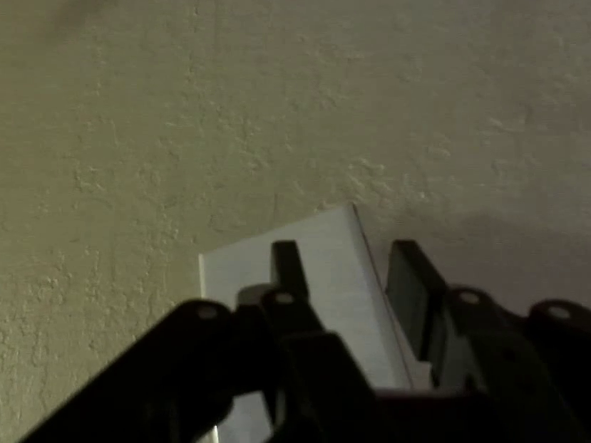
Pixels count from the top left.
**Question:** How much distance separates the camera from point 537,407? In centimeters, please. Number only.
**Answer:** 8.5

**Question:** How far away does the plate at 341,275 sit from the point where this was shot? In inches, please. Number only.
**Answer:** 9.0

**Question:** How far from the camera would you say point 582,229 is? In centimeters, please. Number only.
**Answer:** 20.9

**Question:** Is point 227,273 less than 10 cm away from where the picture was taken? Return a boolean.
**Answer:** False

